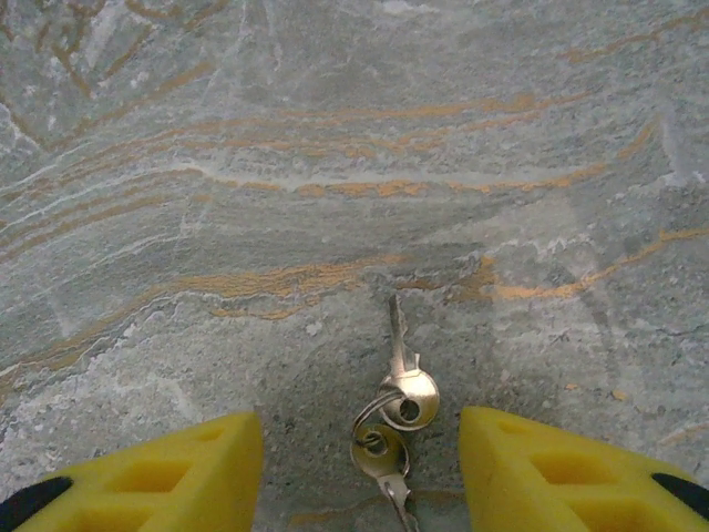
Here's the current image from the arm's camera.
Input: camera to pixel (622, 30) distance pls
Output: ~97 mm.
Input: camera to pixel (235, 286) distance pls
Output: ~108 mm.
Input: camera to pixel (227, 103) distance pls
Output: ~111 mm.
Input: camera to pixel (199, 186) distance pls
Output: ~111 mm.
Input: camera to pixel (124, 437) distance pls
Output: ~111 mm.
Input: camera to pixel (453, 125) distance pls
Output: ~102 mm.
